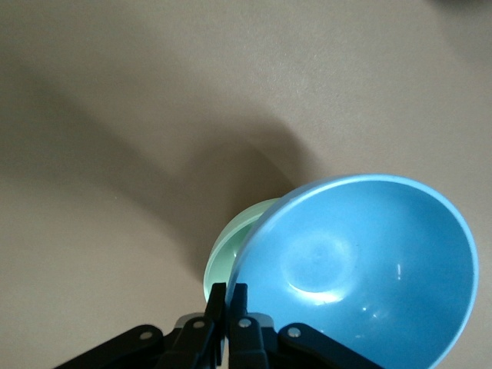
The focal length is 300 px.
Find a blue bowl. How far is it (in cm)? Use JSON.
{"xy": [364, 257], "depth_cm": 18.7}
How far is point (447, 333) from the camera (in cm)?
15.2
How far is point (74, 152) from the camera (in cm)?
22.6
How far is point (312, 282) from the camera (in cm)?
19.3
